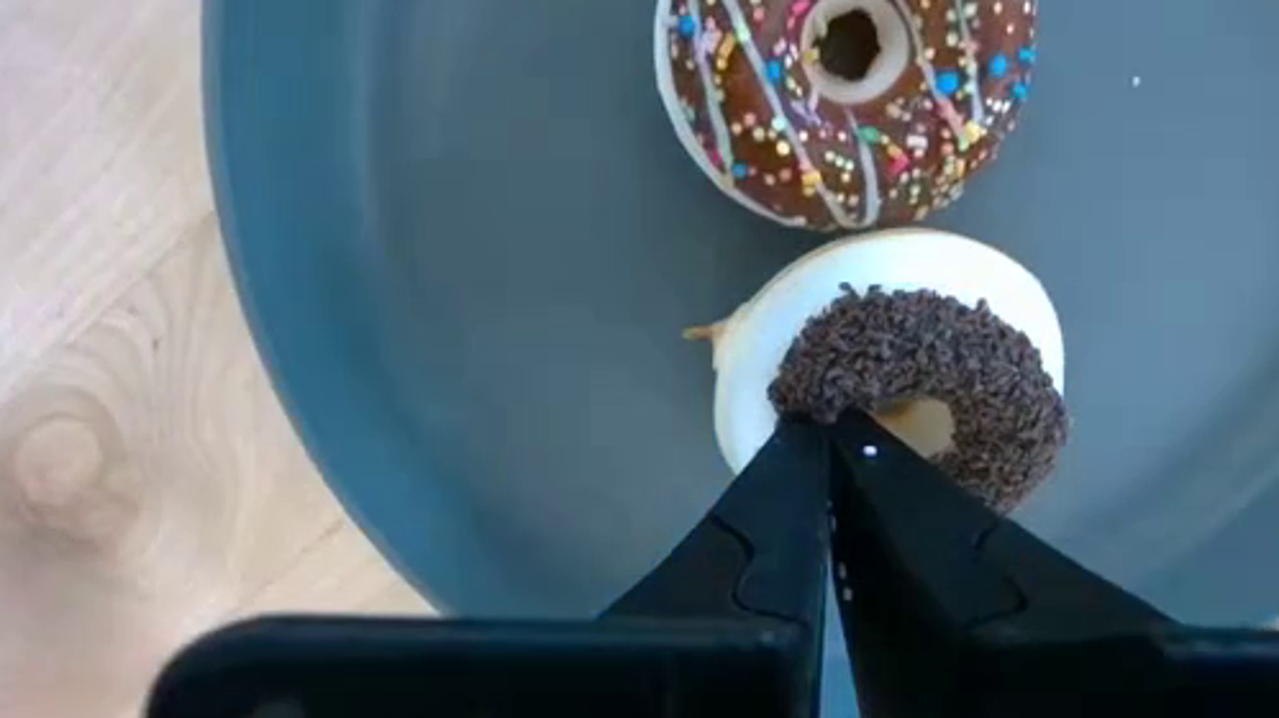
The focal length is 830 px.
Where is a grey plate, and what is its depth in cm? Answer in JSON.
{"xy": [1262, 211], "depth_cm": 14.1}
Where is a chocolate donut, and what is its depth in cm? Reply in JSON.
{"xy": [847, 8], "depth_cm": 10.1}
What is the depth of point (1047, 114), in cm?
12.8
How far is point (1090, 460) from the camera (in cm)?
15.3
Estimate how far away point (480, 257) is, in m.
0.12
